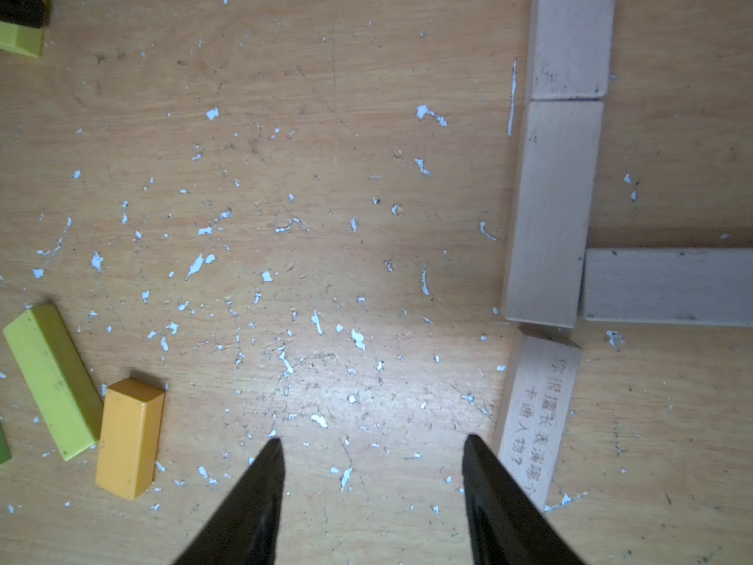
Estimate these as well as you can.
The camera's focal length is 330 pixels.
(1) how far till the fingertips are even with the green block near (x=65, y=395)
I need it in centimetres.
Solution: 8.6 cm
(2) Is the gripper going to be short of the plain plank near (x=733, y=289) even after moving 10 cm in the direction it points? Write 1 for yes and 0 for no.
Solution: 0
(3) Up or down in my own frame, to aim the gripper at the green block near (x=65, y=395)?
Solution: Down
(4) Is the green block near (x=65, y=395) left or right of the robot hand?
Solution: Left
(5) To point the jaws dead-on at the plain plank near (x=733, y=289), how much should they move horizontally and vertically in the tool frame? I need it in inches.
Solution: Right by 5.7 in / up by 0.9 in
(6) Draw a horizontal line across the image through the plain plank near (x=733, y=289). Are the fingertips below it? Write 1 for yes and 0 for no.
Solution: 1
